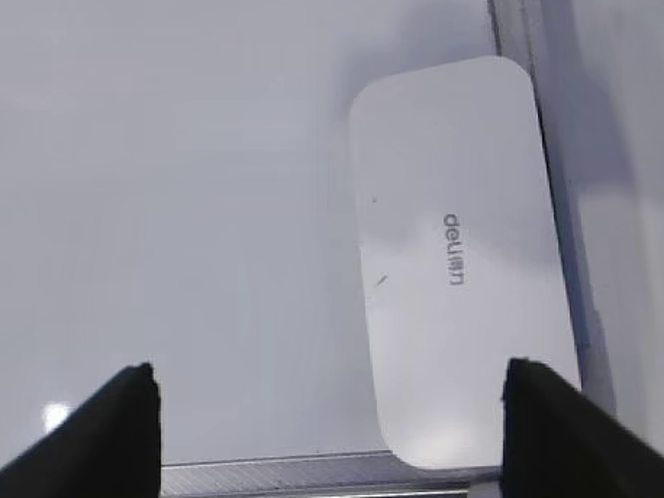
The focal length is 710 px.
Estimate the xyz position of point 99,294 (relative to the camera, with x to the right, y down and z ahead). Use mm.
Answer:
(-92, 18, 283)

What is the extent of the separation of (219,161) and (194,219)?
0.082 feet

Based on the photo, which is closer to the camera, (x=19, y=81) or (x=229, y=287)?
(x=229, y=287)

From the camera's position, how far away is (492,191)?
224 mm

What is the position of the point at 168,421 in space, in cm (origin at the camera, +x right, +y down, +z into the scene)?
(-6.1, 6.5, 26.7)

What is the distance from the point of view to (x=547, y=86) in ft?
0.848

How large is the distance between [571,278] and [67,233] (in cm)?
19.7

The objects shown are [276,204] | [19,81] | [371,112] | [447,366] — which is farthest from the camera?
[19,81]

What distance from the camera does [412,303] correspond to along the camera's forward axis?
22.1cm

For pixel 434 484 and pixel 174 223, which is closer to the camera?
pixel 434 484

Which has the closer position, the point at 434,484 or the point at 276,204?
the point at 434,484

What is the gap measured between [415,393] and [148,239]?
5.01 inches

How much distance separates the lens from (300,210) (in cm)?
27.1

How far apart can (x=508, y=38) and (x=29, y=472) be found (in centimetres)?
22.9

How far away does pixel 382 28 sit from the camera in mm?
276

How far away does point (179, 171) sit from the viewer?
28.5 centimetres

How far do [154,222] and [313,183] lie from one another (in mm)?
67

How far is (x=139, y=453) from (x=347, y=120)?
0.186 metres

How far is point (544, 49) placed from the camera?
26.1cm

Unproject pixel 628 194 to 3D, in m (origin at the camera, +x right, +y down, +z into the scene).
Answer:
(0.103, -0.019, 0.249)

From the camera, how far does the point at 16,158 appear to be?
0.304 m

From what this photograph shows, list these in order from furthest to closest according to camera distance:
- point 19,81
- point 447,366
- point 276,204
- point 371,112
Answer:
1. point 19,81
2. point 276,204
3. point 371,112
4. point 447,366

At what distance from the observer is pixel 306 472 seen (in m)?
0.249
